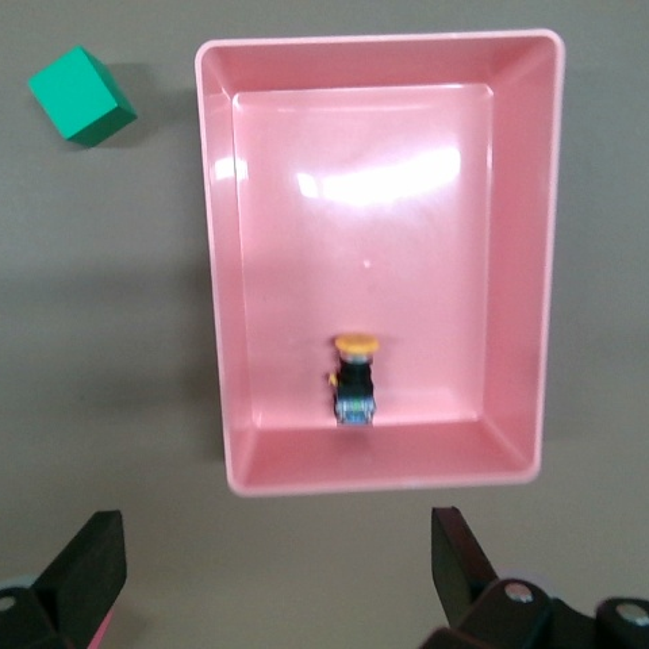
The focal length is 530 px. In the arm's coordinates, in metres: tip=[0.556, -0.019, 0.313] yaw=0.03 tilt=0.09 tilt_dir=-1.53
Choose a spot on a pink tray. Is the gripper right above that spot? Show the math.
Pink tray: pixel (380, 168)
Where the gripper would land: (296, 322)
Offset right in the image ≈ 0.074 m
Offset up in the image ≈ 0.134 m
Image right, in the arm's axes = (cos(yaw), sin(yaw)) = (cos(0.03), sin(0.03)) = (1.000, 0.030)
Image up, in the arm's axes = (-sin(yaw), cos(yaw)) = (-0.030, 1.000)
Move = offset right · image right + offset up · image up = 0.074 · (1.000, 0.030) + 0.134 · (-0.030, 1.000) = (0.070, 0.136) m
New position = tip + move = (0.556, -0.019) + (0.070, 0.136) = (0.626, 0.117) m
Length of the move = √(0.070² + 0.136²) = 0.153 m
Lined up (within 0.02 m)? 0.153 ≥ 0.02, so no
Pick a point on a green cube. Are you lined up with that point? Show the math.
Green cube: pixel (76, 91)
Where the gripper would land: (296, 322)
Offset right in the image ≈ -0.158 m
Offset up in the image ≈ 0.187 m
Image right, in the arm's axes = (cos(yaw), sin(yaw)) = (cos(0.03), sin(0.03)) = (1.000, 0.030)
Image up, in the arm's axes = (-sin(yaw), cos(yaw)) = (-0.030, 1.000)
Move = offset right · image right + offset up · image up = -0.158 · (1.000, 0.030) + 0.187 · (-0.030, 1.000) = (-0.164, 0.182) m
New position = tip + move = (0.556, -0.019) + (-0.164, 0.182) = (0.392, 0.163) m
Length of the move = √((-0.164)² + 0.182²) = 0.245 m
Lined up (within 0.02 m)? 0.245 ≥ 0.02, so no
